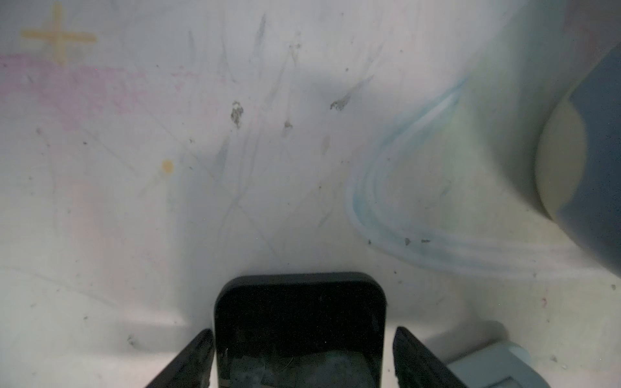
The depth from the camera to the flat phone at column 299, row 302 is 9.0cm.
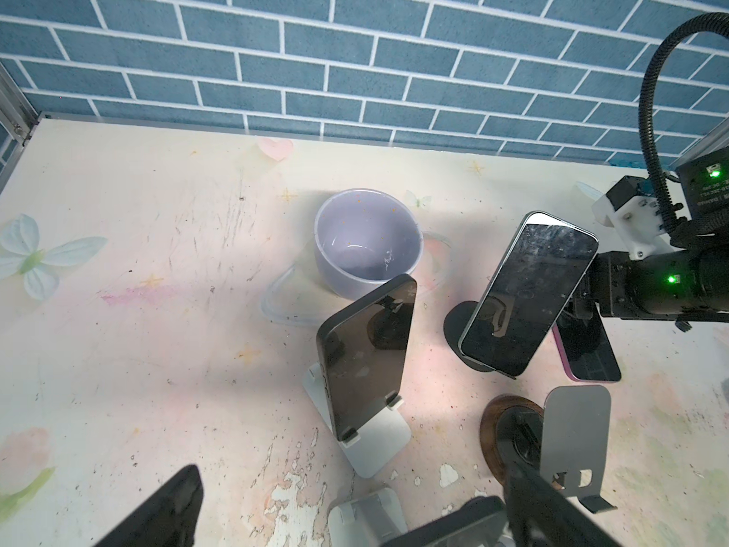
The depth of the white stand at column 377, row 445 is 28.7cm.
